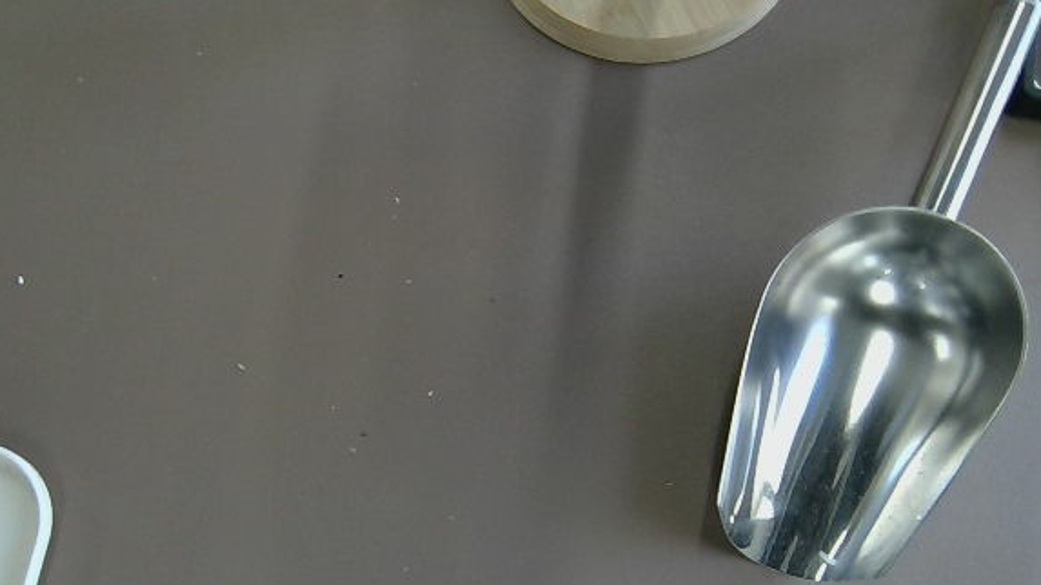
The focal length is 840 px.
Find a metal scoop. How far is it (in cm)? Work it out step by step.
Pixel: (885, 349)
Endpoints: (820, 229), (1020, 362)
Size in the image = sqrt((1020 - 820)**2 + (362 - 229)**2) = 240 px
Actual size ~ 8.8 cm
Depth = focal length * actual size / size in the image = 840 * 8.8 / 240 = 30.8 cm
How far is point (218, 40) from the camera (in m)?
0.406
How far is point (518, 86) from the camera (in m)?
0.391
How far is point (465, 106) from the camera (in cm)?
39.0
